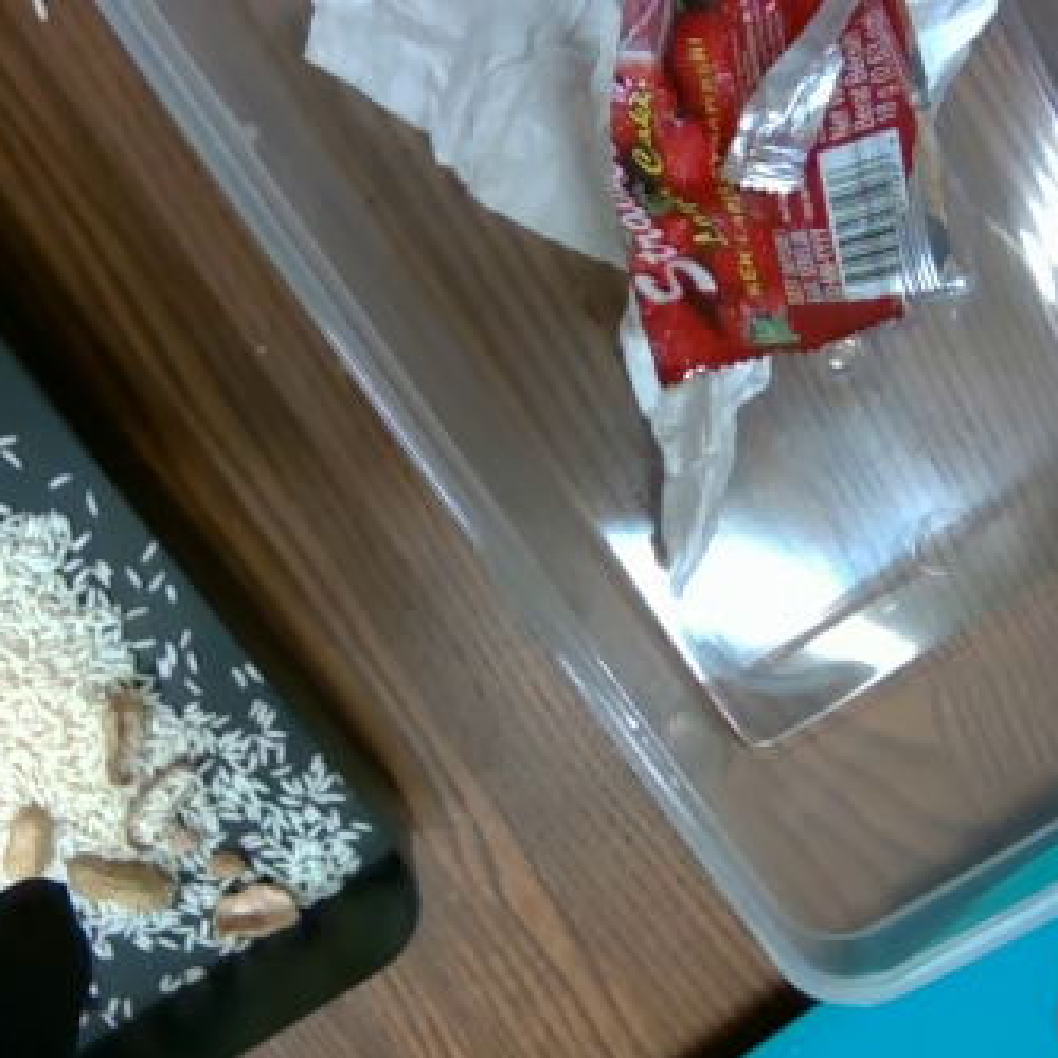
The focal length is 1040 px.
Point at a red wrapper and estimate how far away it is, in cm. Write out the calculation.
Location: (770, 271)
Opposite edges: (617, 193), (907, 193)
Apparent span = 907 - 617 = 290 px
Actual span ≈ 6.0 cm
Distance = focal length * actual span / apparent span = 1040 * 6.0 / 290 = 21.5 cm
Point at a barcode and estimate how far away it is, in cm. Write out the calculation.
Location: (862, 163)
Opposite edges: (857, 140), (883, 297)
Apparent span = sqrt((883 - 857)^2 + (297 - 140)^2) = 159 px
Actual span ≈ 3.2 cm
Distance = focal length * actual span / apparent span = 1040 * 3.2 / 159 = 20.9 cm
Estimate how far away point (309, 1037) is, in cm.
31.4
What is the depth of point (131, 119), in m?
0.252
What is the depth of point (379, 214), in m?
0.260
